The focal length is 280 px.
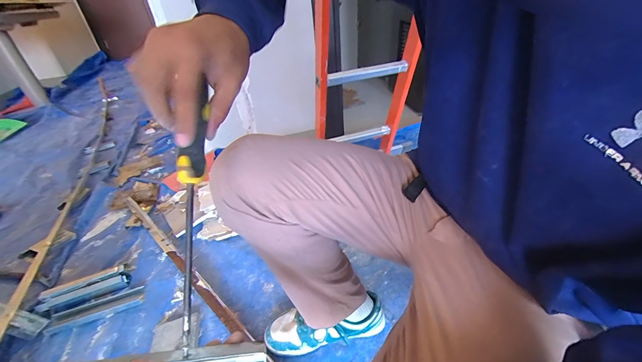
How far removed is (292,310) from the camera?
66.7 cm

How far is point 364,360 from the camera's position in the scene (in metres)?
0.607

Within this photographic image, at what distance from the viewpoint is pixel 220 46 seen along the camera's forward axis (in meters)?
0.251

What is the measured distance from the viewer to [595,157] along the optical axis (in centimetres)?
17.0

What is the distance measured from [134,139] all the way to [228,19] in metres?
1.818

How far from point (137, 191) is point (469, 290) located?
49.76 inches

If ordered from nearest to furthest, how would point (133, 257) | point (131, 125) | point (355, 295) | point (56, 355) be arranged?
point (355, 295)
point (56, 355)
point (133, 257)
point (131, 125)

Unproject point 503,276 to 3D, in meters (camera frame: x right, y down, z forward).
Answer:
(0.223, 0.117, 0.338)

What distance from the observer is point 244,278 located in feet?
2.626

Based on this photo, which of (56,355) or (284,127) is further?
(284,127)

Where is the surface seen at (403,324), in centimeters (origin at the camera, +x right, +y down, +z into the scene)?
(10.4, 18.0, 34.9)

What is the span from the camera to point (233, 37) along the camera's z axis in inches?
10.59

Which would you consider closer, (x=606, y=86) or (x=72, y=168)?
(x=606, y=86)

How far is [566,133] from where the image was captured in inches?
7.03

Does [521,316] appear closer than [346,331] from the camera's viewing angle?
Yes

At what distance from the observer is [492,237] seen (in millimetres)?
294

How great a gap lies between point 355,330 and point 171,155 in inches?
49.56

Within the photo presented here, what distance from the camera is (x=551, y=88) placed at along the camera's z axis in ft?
0.578

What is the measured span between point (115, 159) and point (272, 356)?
4.582 feet

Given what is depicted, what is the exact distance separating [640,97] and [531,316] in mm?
262

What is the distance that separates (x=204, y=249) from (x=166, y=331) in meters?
0.274

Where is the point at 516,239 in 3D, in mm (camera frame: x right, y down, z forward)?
(188, 57, 266)

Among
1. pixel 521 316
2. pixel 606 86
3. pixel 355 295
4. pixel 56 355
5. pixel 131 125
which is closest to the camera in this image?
pixel 606 86
